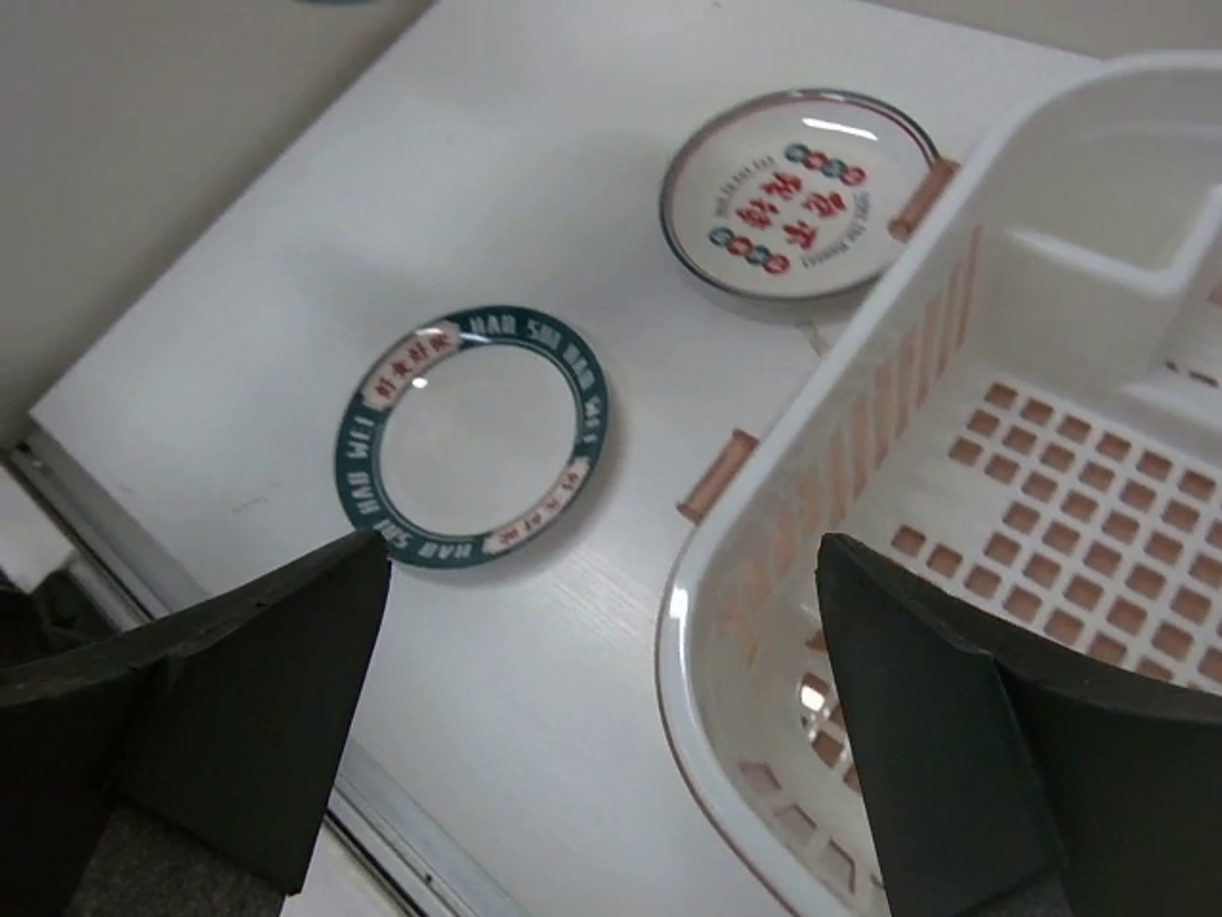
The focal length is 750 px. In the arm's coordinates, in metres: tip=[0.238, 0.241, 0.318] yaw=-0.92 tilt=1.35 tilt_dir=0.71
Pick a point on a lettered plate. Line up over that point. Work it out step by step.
Lettered plate: pixel (472, 430)
Spot straight below the gripper: (709, 684)
Offset right in the picture ≈ -0.178 m
Offset up in the picture ≈ 0.202 m
Picture right, in the arm's axes = (cos(yaw), sin(yaw)) = (cos(-0.92), sin(-0.92)) = (0.606, -0.796)
Picture up, in the arm's axes = (-sin(yaw), cos(yaw)) = (0.796, 0.606)
Move = offset right · picture right + offset up · picture up = -0.178 · (0.606, -0.796) + 0.202 · (0.796, 0.606) = (0.053, 0.264) m
Target = tip + move = (0.238, 0.241) + (0.053, 0.264) = (0.291, 0.505) m
Distance to move = √(0.053² + 0.264²) = 0.269 m
Already lined up (within 0.02 m)? 0.269 ≥ 0.02, so no
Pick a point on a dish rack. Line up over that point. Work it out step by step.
Dish rack: pixel (1007, 425)
Spot straight below the gripper: (709, 684)
Offset right in the picture ≈ 0.164 m
Offset up in the picture ≈ 0.166 m
Picture right, in the arm's axes = (cos(yaw), sin(yaw)) = (cos(-0.92), sin(-0.92)) = (0.606, -0.796)
Picture up, in the arm's axes = (-sin(yaw), cos(yaw)) = (0.796, 0.606)
Move = offset right · picture right + offset up · picture up = 0.164 · (0.606, -0.796) + 0.166 · (0.796, 0.606) = (0.232, -0.030) m
Target = tip + move = (0.238, 0.241) + (0.232, -0.030) = (0.470, 0.211) m
Distance to move = √(0.232² + (-0.030)²) = 0.234 m
Already lined up (within 0.02 m)? 0.234 ≥ 0.02, so no
